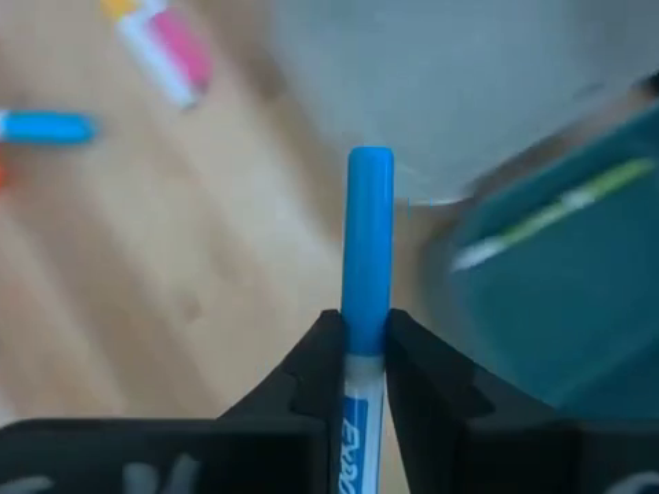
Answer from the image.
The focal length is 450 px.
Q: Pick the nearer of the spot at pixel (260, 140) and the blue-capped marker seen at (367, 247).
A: The nearer one is the blue-capped marker seen at (367, 247).
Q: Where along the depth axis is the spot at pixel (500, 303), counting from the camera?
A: I'd say 24.5 centimetres.
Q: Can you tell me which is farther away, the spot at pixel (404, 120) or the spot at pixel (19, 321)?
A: The more distant is the spot at pixel (404, 120).
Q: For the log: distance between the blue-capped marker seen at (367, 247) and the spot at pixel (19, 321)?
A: The distance is about 18.7 centimetres.
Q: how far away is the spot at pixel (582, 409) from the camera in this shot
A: Estimated at 23.2 centimetres.
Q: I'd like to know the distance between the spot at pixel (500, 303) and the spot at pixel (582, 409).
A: About 6.7 centimetres, straight-line.
